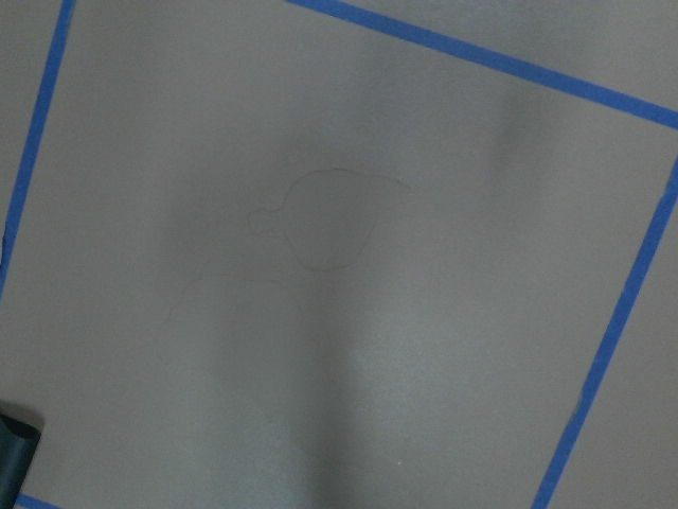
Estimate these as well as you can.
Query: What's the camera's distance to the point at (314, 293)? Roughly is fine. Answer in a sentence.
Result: The camera is separated from the point at (314, 293) by 13 in.
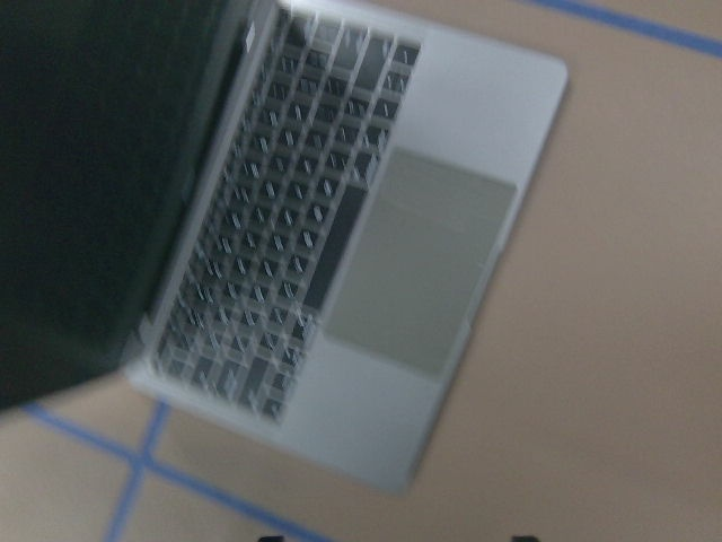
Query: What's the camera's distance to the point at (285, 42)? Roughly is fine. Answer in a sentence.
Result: The camera is separated from the point at (285, 42) by 14 in.
